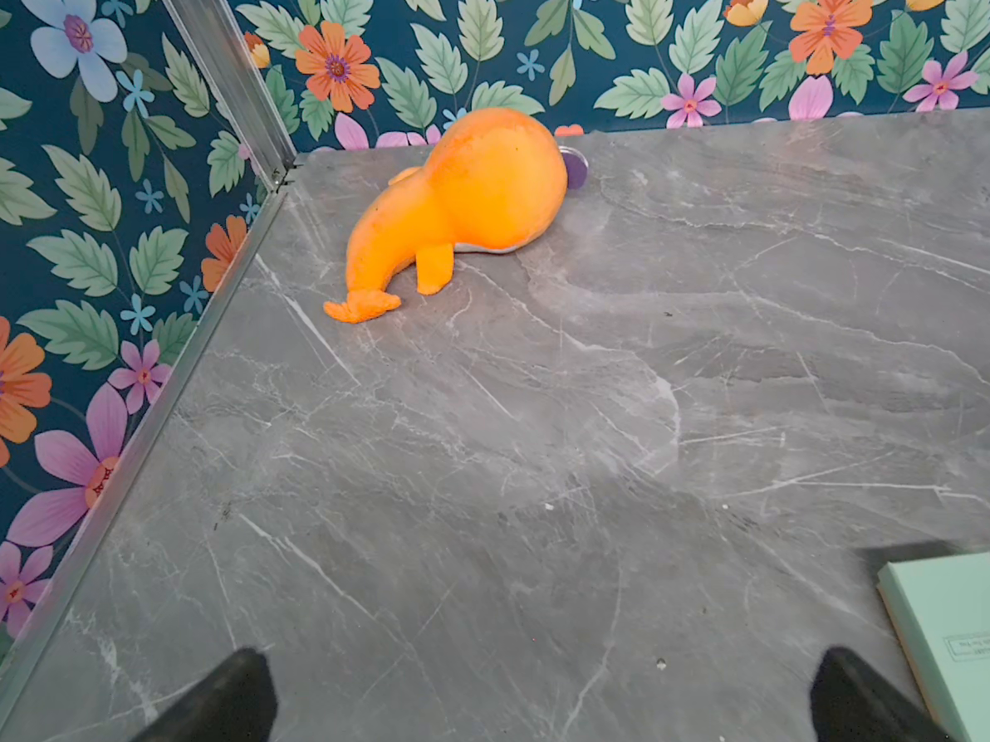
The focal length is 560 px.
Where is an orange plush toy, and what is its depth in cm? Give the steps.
Position in the image: (481, 199)
Endpoints: (337, 319), (550, 133)
Size in the image = √((550 - 337)² + (319 - 133)²) = 283 px
Physical size ≈ 21.9 cm
Depth = focal length × physical size / size in the image = 560 × 21.9 / 283 = 43.3 cm
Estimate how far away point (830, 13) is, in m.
0.505
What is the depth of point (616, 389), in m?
0.395
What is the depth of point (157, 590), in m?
0.345
